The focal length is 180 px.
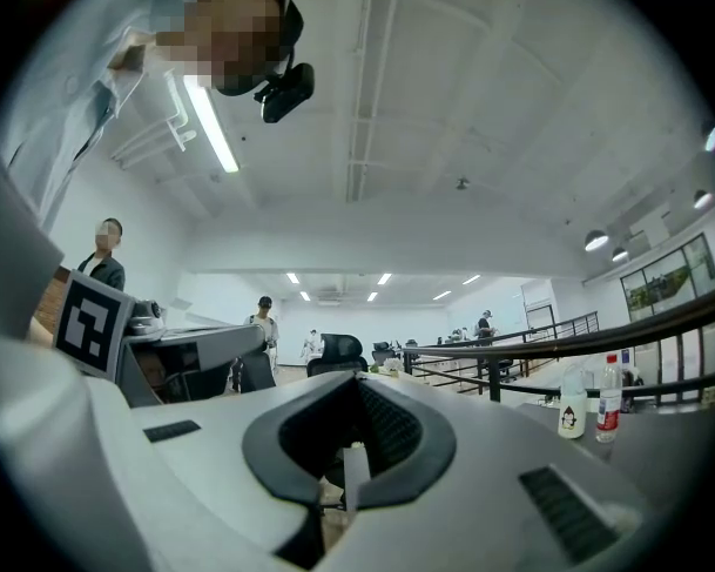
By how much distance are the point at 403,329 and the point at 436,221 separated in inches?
123.24

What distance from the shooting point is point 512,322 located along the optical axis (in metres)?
3.942

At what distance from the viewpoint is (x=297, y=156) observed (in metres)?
2.063

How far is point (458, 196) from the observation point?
2867 millimetres

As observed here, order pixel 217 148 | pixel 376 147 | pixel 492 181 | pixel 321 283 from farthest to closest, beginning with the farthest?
pixel 321 283
pixel 492 181
pixel 376 147
pixel 217 148

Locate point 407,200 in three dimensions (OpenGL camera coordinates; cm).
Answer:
(88.8, 149.9, -286.2)

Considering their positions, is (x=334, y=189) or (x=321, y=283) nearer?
(x=334, y=189)

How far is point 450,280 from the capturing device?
5.004 m

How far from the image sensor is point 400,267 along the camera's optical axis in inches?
102.09

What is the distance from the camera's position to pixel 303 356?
179.99 inches

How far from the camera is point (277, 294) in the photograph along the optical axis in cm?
470.1

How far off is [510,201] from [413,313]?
3673 mm

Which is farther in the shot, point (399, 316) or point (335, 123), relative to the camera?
point (399, 316)

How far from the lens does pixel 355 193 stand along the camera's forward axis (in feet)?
8.829

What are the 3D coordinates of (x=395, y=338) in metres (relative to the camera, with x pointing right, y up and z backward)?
(1.055, -1.484, -4.811)

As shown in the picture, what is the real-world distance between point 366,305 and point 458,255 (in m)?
2.894

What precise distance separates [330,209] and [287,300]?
316.5cm

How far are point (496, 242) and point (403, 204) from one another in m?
1.915

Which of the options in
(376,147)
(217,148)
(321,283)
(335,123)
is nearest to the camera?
(217,148)

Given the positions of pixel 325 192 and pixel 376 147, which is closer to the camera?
pixel 376 147

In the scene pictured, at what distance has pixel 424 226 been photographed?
9.077 ft

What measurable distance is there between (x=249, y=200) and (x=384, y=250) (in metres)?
2.304

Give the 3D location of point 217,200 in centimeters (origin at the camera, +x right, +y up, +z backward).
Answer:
(-241.6, 148.4, -239.8)
